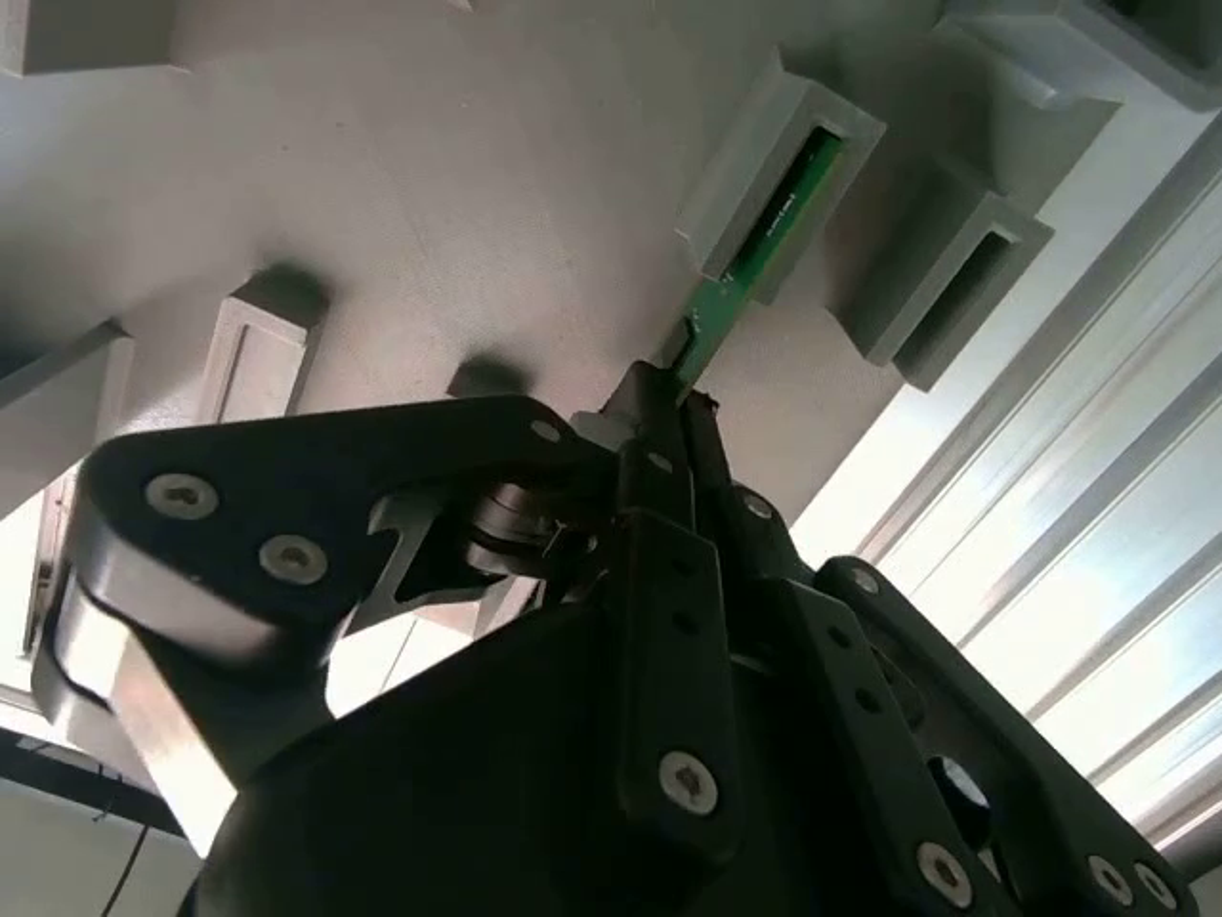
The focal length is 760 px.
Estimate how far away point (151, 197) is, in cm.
15.1
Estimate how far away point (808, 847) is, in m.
0.073
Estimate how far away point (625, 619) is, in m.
0.081
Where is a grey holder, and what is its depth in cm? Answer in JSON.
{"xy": [965, 243], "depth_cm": 13.1}
